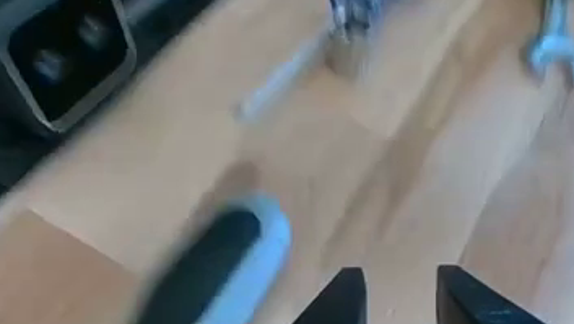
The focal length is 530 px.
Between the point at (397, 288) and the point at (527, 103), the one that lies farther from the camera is the point at (527, 103).
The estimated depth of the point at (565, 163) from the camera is 20 cm.
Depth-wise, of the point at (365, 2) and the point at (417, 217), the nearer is the point at (417, 217).
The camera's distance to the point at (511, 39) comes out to 24 cm.
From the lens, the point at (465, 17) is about 25 cm away.
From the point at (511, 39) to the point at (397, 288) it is 14 cm.
